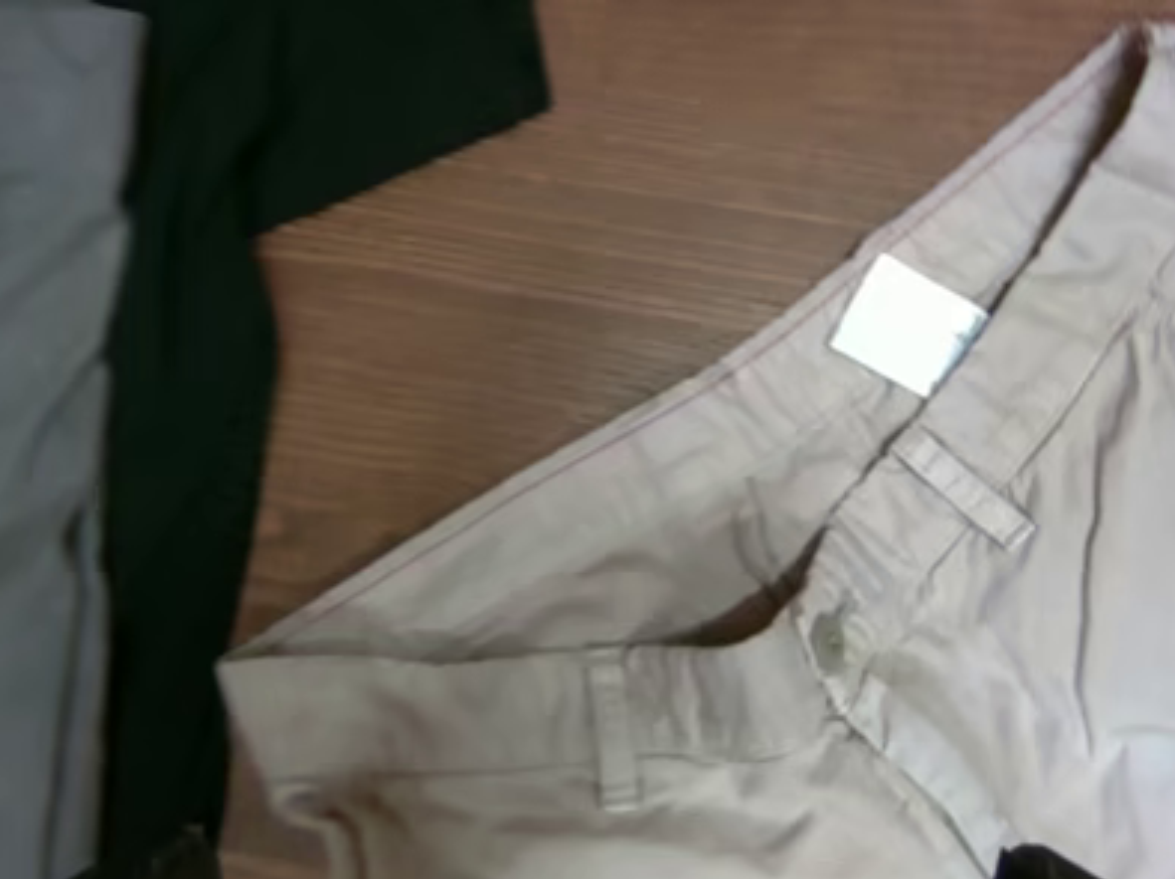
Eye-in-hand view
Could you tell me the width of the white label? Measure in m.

0.043 m wide.

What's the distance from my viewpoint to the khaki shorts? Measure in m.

I'd say 0.347 m.

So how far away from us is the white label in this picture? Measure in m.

About 0.345 m.

